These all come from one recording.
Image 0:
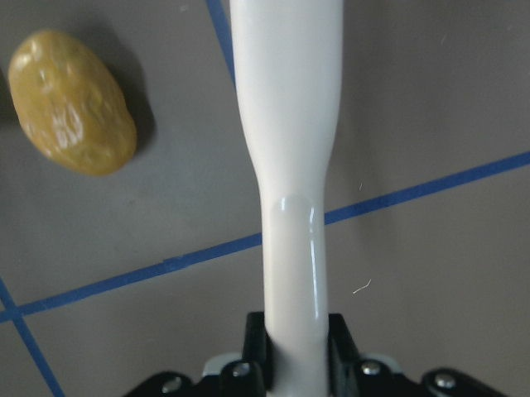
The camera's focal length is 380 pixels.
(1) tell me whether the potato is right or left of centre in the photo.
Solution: left
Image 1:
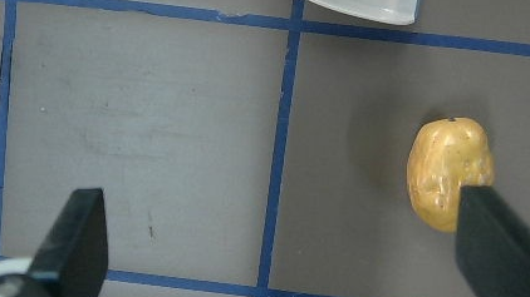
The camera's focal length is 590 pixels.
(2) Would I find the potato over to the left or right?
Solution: right
